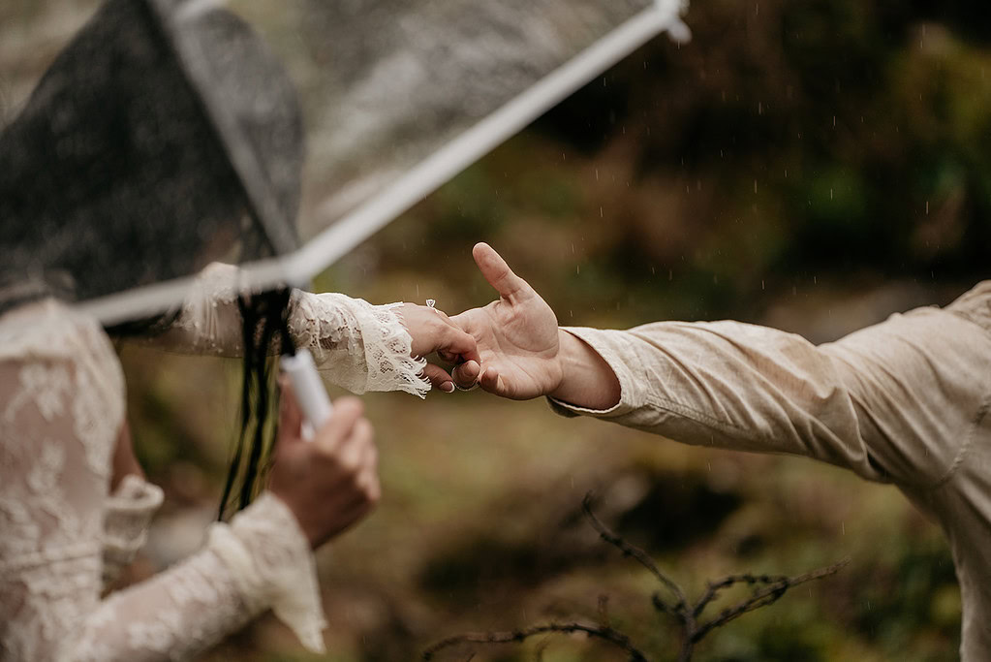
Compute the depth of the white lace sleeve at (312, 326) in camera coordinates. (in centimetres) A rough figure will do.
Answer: The camera is 107cm from the white lace sleeve at (312, 326).
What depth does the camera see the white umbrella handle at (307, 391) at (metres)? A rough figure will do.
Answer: Looks like 1.09m.
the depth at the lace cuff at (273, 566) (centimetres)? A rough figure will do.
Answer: Looks like 109cm.
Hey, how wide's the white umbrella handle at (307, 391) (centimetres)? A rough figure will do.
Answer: Maybe 2cm.
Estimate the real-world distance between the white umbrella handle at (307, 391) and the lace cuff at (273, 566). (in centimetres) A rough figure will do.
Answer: Approximately 13cm.
